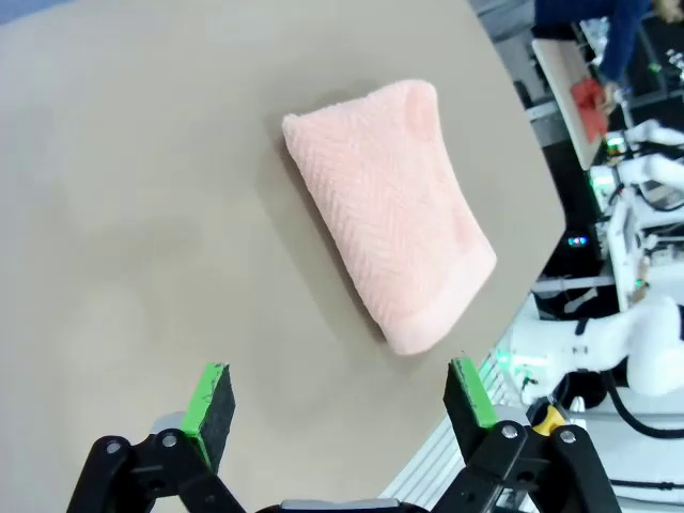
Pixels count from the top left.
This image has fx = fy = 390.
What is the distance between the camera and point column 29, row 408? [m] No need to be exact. 0.20 meters from the camera.
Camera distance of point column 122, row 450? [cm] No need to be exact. That's 9 centimeters.
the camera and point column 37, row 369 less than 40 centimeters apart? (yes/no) yes
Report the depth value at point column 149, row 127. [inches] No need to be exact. 11 inches or so.
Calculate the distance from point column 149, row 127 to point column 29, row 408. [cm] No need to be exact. Estimated: 25 centimeters.
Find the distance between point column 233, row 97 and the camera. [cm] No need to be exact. About 34 centimeters.
